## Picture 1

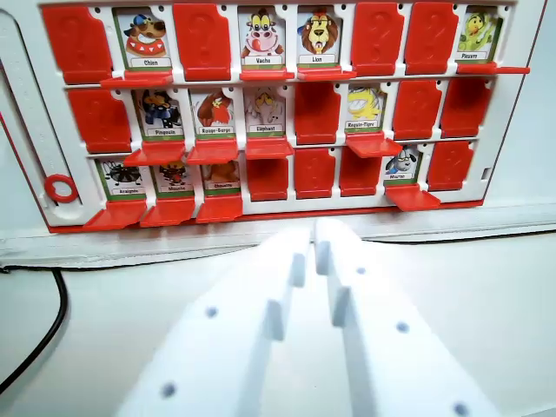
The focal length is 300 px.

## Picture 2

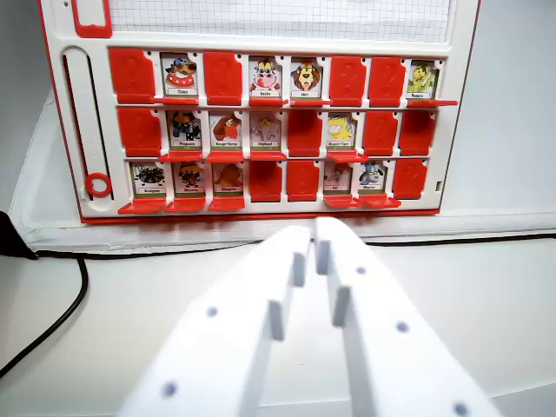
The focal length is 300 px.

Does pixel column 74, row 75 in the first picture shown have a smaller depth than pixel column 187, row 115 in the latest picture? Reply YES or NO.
YES.
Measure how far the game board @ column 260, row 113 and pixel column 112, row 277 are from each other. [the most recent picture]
18.5 cm.
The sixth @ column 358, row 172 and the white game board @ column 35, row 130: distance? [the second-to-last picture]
20.4 cm.
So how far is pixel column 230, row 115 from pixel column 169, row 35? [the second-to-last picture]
5.3 cm.
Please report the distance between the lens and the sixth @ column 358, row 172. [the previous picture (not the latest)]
21.0 cm.
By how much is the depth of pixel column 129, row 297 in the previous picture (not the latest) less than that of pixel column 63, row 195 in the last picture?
4.2 cm.
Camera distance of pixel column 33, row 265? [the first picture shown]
21.3 cm.
